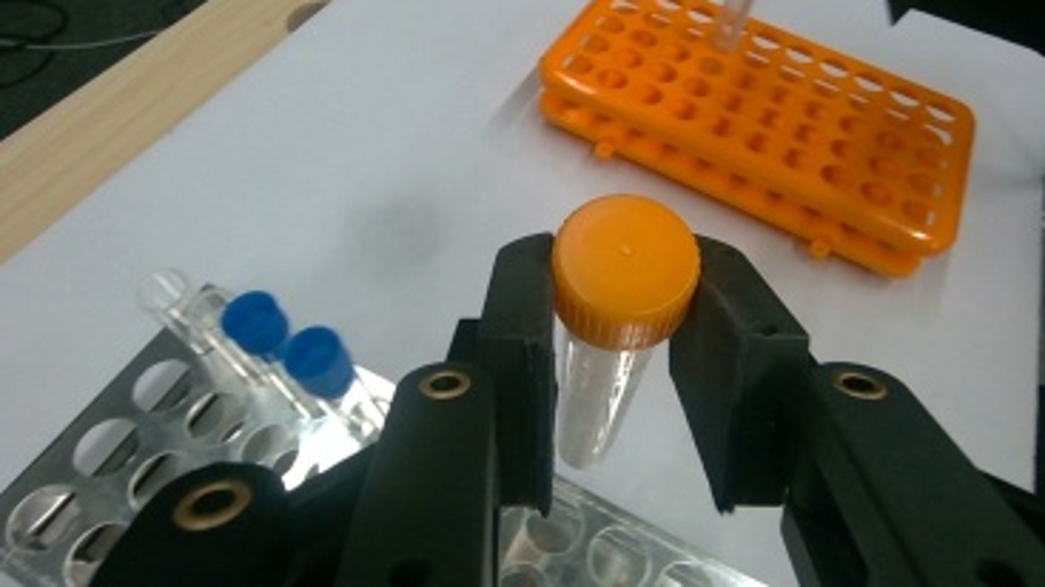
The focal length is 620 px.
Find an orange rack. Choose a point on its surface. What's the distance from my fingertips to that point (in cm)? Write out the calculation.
Where the fingertips would meet: pixel (614, 280), depth ≈ 11.2 cm
Orange rack: pixel (758, 104), depth ≈ 35.5 cm
Forward = object depth - fingertip depth = 35.5 - 11.2 = 24.3 cm
Right of the fingertips ≈ 10.6 cm
Down from the fingertips ≈ -8.7 cm
Total distance = √(forward² + right² + down²) = √(24.3² + 10.6² + (-8.7)²) = 27.9 cm
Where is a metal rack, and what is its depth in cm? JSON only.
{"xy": [81, 474], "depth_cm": 19.4}
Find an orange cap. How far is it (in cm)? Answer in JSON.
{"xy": [625, 272], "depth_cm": 9.2}
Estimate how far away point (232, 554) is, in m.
0.052
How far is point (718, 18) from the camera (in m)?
0.365
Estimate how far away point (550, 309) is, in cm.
8.5
